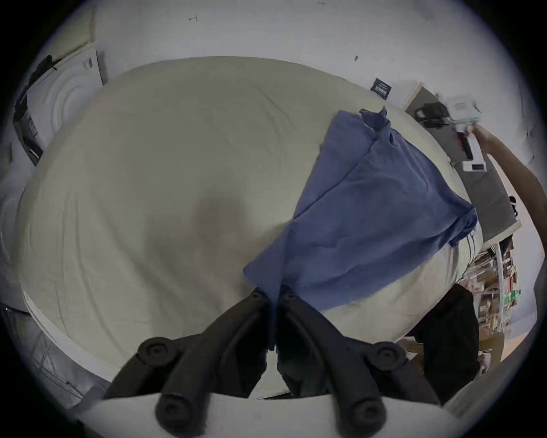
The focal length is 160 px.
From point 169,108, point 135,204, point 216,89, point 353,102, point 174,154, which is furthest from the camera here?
point 353,102

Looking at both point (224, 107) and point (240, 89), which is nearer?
point (224, 107)

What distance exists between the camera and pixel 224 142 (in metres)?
0.20

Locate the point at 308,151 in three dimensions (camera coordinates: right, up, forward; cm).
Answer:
(5.5, 10.6, 23.2)

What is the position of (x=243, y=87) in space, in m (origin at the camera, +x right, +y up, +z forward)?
(-0.072, 0.318, 0.297)

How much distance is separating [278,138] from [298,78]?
41.8 cm

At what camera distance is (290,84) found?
1.187 ft

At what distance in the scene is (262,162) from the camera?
0.20 m

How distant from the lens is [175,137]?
0.19 metres

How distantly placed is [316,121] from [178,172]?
26.5 cm

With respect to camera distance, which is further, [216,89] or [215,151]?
[216,89]

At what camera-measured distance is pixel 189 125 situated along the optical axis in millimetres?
204

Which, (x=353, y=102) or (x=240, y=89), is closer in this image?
(x=240, y=89)

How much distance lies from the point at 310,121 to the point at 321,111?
7.9 centimetres

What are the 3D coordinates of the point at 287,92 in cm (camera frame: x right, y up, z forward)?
(3.5, 31.8, 32.3)

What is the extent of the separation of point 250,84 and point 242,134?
241 millimetres

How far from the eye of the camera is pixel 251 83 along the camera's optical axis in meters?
0.32

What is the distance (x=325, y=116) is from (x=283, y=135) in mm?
153

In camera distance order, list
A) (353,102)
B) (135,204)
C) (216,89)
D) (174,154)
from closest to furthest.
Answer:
(135,204)
(174,154)
(216,89)
(353,102)

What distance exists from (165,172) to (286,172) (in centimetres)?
15.6

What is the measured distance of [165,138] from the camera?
7.24 inches

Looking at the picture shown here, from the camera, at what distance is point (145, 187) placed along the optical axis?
150 millimetres

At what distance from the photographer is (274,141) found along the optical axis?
0.22 metres
